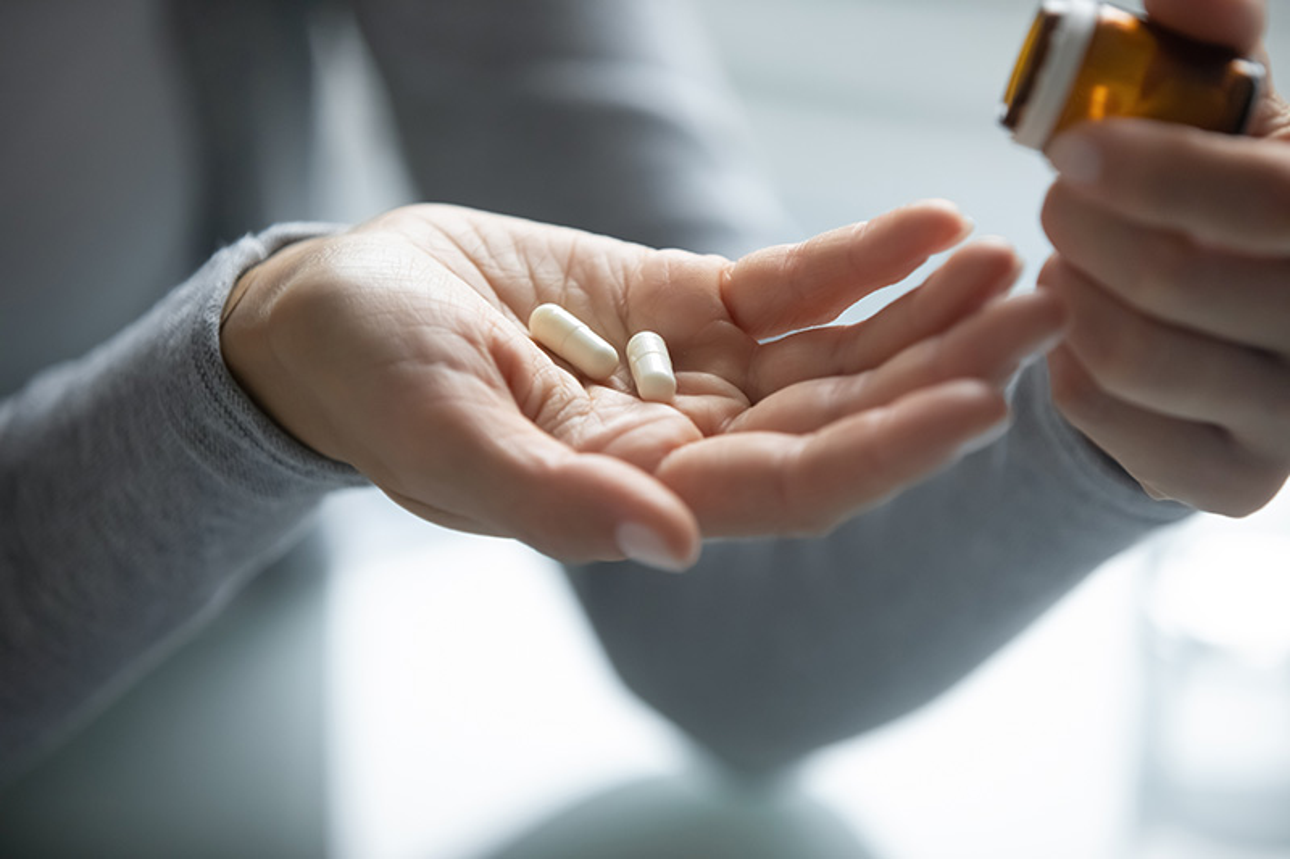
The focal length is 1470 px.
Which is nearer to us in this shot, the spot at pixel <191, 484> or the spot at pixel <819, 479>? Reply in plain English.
It looks like the spot at pixel <819, 479> is nearer.
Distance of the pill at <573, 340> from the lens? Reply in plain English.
About 258 millimetres from the camera.
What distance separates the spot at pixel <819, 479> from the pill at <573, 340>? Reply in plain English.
Roughly 72 millimetres in a straight line.
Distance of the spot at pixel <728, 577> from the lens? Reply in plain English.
It's 331 millimetres away.
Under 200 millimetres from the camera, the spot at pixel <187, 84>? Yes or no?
no
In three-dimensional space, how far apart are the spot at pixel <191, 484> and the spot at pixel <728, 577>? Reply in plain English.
Approximately 123 millimetres.
